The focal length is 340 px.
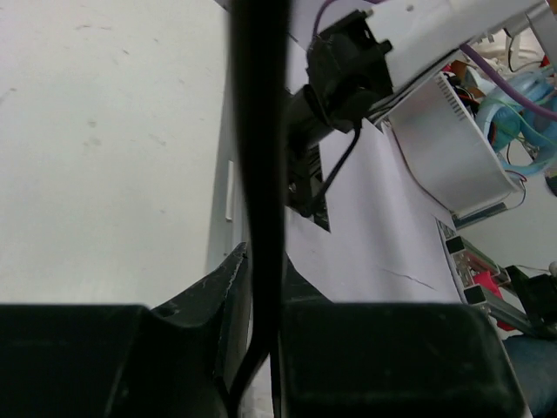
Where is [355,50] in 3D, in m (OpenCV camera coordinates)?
(0.076, -0.148, 0.310)

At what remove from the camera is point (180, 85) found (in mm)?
342

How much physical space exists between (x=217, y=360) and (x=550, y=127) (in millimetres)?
844

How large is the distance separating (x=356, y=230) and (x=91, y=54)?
0.360 metres

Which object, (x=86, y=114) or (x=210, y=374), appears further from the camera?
(x=86, y=114)

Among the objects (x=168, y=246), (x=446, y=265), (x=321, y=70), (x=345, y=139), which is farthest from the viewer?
(x=446, y=265)

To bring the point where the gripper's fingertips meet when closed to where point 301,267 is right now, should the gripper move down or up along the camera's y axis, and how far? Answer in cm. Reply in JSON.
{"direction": "down", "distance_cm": 3.8}

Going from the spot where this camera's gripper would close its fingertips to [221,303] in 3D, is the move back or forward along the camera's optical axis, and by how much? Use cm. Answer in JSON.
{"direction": "back", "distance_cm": 6.7}

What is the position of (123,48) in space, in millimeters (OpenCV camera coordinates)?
(-136, -150, 310)

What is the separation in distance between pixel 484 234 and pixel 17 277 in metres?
2.399

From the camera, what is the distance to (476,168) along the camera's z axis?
663 mm

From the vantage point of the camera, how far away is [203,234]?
274 millimetres

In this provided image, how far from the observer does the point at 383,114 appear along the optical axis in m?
0.719

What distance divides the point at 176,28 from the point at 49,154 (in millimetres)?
244

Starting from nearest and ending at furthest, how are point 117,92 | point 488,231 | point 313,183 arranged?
1. point 117,92
2. point 313,183
3. point 488,231

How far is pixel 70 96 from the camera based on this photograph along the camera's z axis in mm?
248

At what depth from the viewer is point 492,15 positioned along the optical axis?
0.303 m

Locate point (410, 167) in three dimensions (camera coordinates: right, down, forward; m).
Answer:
(0.302, -0.097, 0.743)

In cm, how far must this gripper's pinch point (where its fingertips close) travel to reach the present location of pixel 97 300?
11.2

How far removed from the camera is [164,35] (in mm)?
365

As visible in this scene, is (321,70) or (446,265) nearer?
(321,70)

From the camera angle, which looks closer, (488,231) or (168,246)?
(168,246)

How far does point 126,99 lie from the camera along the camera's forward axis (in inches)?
11.20

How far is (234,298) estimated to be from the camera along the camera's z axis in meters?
0.098

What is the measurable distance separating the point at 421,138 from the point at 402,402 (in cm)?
78.6

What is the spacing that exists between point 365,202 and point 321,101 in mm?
230

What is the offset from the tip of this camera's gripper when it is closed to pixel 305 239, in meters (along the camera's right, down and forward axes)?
(0.041, 0.012, 0.216)
